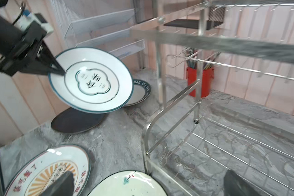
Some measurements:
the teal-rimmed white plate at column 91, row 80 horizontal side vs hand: Left
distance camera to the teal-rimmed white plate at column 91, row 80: 0.389 meters
